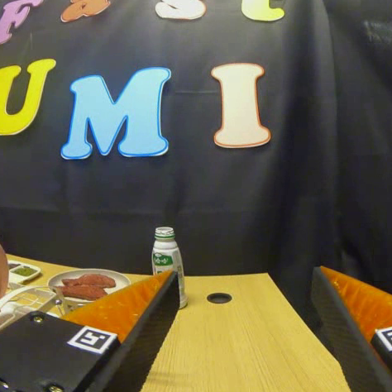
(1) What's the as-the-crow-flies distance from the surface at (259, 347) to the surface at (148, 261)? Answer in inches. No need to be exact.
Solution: roughly 19 in
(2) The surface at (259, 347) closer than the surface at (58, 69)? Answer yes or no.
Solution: yes
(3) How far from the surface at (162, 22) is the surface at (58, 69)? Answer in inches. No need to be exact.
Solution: 16 in
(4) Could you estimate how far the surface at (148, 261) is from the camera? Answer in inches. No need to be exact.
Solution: 29 in or so.
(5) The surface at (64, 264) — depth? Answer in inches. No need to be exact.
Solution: That's 30 in.
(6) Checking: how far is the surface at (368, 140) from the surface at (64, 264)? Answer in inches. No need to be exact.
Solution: ~39 in
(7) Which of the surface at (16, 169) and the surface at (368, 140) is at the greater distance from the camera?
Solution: The surface at (16, 169) is the more distant one.
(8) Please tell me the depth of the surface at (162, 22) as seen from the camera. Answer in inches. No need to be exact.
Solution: Approximately 30 in.
